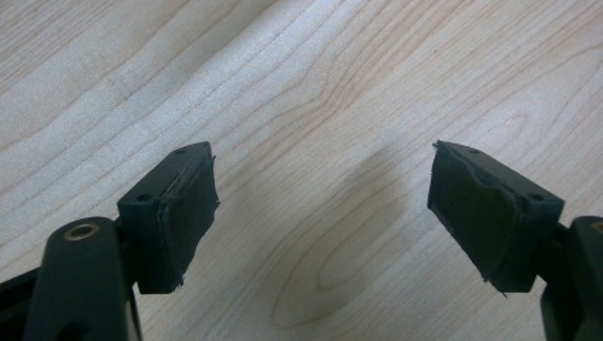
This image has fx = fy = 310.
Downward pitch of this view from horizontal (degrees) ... 86
